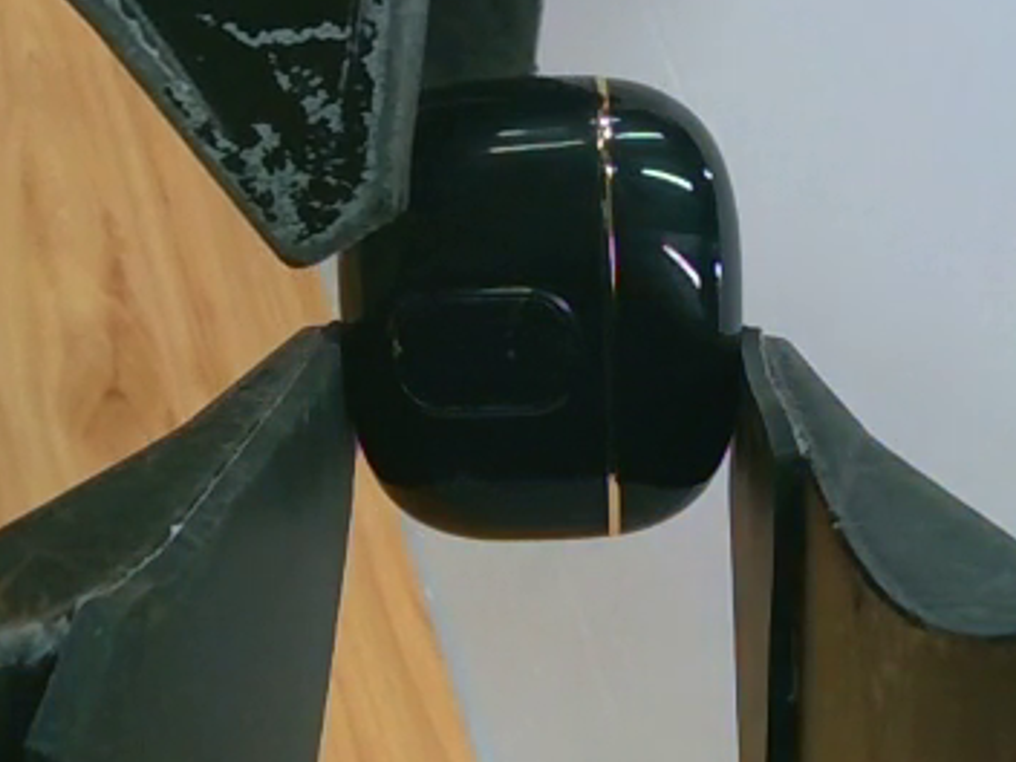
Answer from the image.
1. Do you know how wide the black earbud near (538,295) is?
Around 0.042 m, I'd say.
